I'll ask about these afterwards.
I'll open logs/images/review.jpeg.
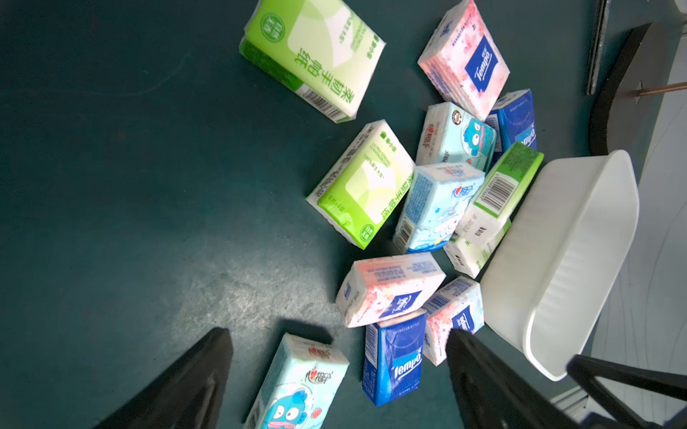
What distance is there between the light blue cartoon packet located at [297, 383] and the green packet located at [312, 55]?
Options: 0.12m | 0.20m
0.20m
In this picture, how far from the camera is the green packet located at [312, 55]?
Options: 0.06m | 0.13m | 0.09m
0.13m
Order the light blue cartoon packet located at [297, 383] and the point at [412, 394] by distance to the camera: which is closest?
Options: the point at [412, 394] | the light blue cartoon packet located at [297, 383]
the light blue cartoon packet located at [297, 383]
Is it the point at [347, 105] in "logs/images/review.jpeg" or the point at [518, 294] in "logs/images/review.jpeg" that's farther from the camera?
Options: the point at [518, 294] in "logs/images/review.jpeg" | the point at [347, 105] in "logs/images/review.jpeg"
the point at [518, 294] in "logs/images/review.jpeg"
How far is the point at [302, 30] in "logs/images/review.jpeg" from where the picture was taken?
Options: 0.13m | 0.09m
0.13m
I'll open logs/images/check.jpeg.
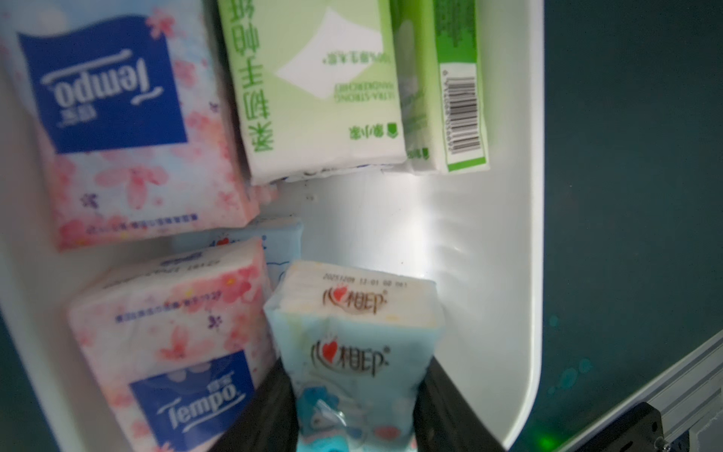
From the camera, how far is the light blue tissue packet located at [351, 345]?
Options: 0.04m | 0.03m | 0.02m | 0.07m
0.07m
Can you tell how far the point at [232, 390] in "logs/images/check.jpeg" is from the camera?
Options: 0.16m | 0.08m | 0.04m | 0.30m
0.08m
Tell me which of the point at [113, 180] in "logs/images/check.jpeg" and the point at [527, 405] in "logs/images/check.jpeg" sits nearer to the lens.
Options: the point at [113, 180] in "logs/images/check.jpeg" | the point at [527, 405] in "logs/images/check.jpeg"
the point at [113, 180] in "logs/images/check.jpeg"
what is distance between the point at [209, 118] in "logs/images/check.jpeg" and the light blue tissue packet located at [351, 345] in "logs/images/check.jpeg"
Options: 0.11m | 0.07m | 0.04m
0.07m
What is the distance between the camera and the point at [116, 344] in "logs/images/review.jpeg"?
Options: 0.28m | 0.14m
0.14m
